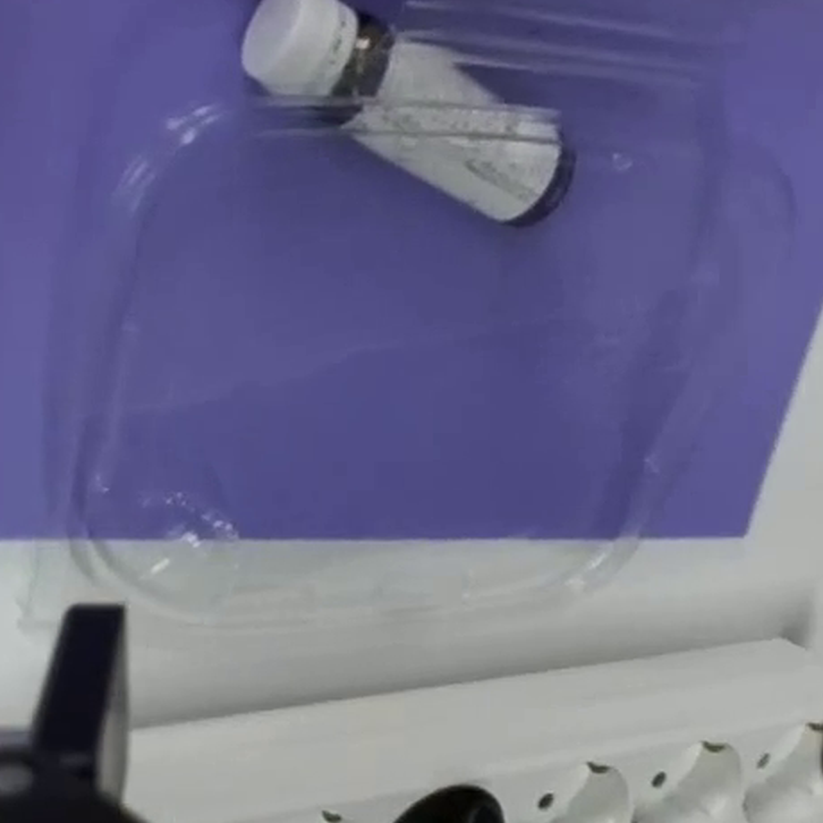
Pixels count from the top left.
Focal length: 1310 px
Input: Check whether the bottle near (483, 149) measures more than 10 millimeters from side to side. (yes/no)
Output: yes
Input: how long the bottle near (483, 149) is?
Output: 82 millimeters
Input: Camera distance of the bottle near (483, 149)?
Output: 287 millimeters
